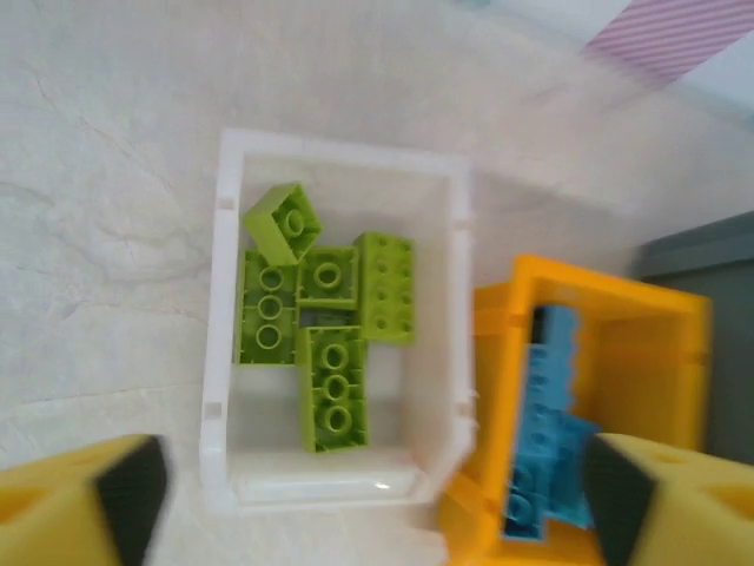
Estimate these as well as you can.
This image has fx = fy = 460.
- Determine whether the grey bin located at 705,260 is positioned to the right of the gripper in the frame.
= yes
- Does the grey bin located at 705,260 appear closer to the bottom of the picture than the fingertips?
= no
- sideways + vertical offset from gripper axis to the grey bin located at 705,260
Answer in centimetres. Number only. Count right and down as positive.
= [+20.4, +3.7]
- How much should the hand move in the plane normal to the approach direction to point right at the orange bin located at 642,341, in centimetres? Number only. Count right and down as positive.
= [+16.7, +8.3]
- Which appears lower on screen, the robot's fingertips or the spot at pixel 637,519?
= the spot at pixel 637,519
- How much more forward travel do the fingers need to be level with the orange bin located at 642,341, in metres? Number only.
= 0.170
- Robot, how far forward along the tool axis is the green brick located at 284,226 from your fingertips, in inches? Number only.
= 6.1
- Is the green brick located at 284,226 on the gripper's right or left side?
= left
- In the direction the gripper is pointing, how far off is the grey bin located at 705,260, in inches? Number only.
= 7.5
